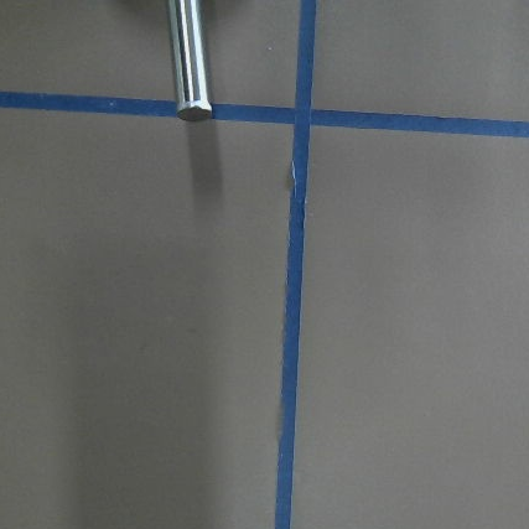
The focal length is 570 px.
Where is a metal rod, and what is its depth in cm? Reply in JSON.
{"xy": [183, 92], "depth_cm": 30.1}
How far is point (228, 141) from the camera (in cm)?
36.0
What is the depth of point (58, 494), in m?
0.359
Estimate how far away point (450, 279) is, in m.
0.368
